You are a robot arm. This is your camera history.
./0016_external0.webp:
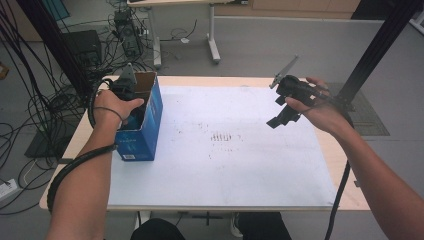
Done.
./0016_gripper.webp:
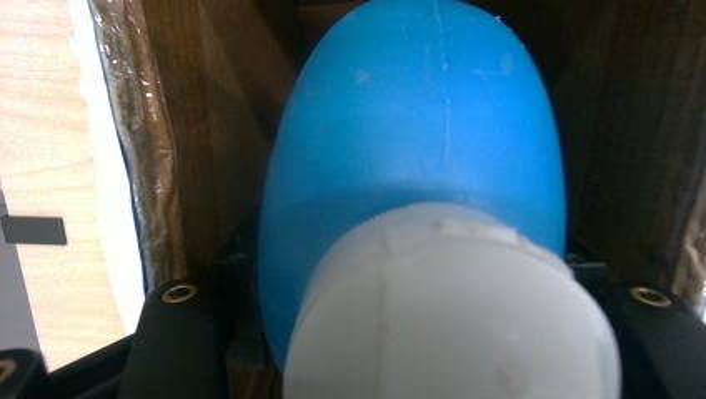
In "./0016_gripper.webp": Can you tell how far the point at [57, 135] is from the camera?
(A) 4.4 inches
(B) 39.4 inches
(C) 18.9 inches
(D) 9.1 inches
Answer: (D) 9.1 inches
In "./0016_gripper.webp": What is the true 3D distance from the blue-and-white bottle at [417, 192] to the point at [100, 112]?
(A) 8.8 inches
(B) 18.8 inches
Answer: (A) 8.8 inches
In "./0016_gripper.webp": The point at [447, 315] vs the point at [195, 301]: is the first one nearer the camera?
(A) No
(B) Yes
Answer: (B) Yes
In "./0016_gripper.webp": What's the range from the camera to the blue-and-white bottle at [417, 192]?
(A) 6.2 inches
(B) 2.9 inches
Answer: (B) 2.9 inches
